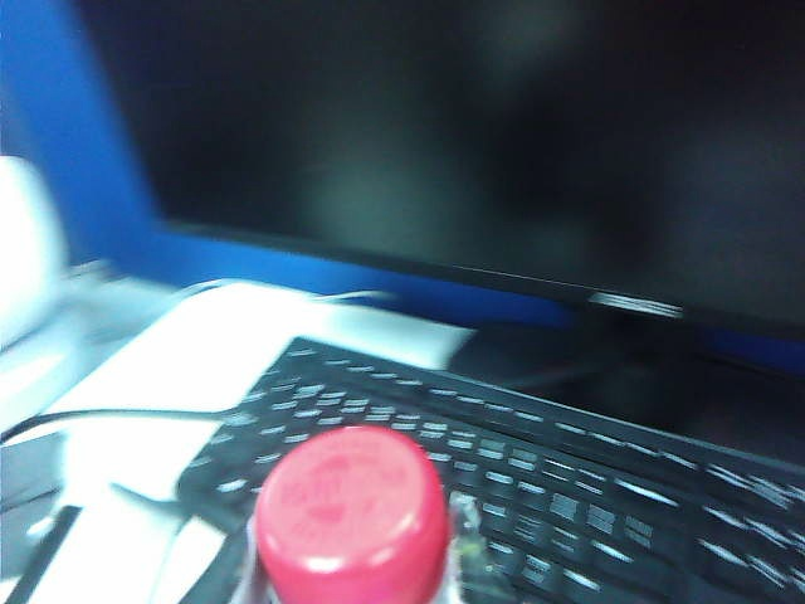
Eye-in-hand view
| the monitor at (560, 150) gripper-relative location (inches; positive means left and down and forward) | -2.8, -0.2, 7.4 |
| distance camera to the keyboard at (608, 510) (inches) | 11.9 |
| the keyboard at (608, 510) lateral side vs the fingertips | right |
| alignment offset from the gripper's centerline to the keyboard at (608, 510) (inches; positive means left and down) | -4.4, 6.7 |
